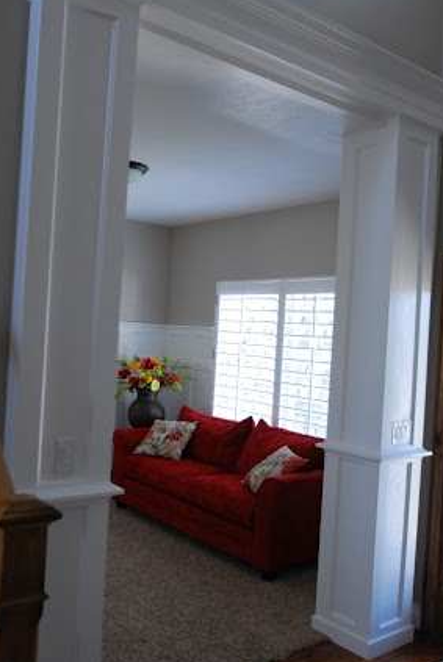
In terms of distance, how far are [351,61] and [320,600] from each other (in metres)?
2.61

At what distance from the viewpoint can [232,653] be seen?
122 inches

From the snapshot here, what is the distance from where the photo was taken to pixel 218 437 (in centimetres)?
545

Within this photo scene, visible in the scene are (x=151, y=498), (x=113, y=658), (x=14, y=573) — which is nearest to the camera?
(x=14, y=573)

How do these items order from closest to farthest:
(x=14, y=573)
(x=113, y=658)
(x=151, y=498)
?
(x=14, y=573)
(x=113, y=658)
(x=151, y=498)

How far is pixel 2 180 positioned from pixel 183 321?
5222 millimetres

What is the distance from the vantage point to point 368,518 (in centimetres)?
321

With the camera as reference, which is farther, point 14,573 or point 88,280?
point 88,280

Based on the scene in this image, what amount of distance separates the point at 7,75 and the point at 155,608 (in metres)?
2.74

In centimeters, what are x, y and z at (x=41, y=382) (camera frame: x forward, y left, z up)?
(201, 56, -16)

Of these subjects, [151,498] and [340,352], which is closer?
[340,352]

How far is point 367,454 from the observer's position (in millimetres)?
3201

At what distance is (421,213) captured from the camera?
3.36 meters

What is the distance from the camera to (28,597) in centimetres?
132

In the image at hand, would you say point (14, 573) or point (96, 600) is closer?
point (14, 573)

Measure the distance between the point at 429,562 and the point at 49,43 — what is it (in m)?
3.05

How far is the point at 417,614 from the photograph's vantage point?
353cm

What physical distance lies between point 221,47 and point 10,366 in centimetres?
146

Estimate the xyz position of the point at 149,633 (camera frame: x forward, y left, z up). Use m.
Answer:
(3.21, 0.35, -1.46)

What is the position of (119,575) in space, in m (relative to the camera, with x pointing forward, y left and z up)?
(3.95, 0.61, -1.46)

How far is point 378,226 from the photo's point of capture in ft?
10.7

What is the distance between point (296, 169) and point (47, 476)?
3.19 m

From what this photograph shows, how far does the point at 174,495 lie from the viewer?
481 centimetres
